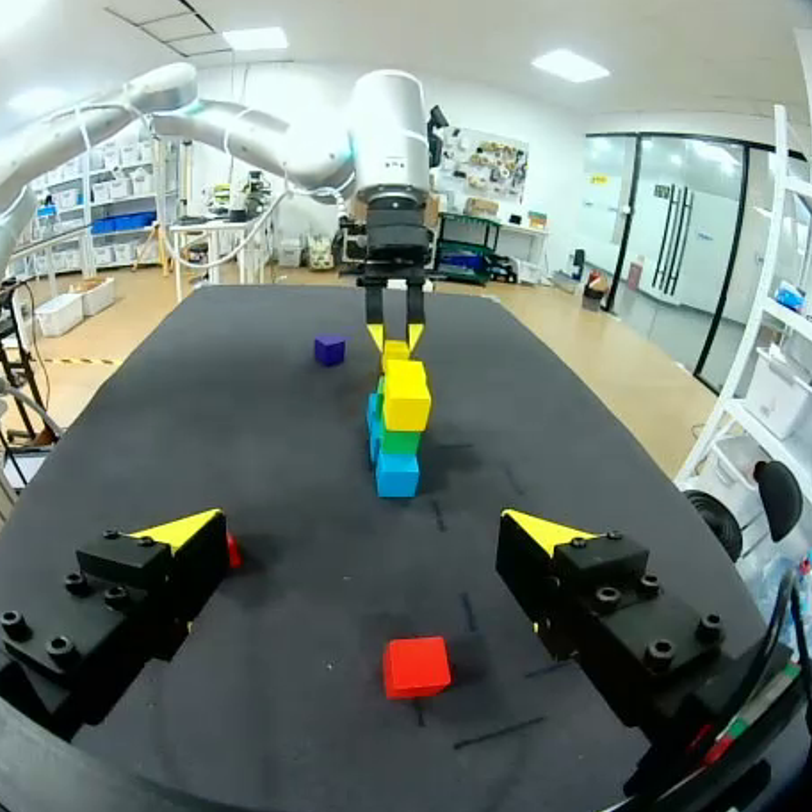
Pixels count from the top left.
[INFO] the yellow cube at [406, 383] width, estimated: 3 centimetres.
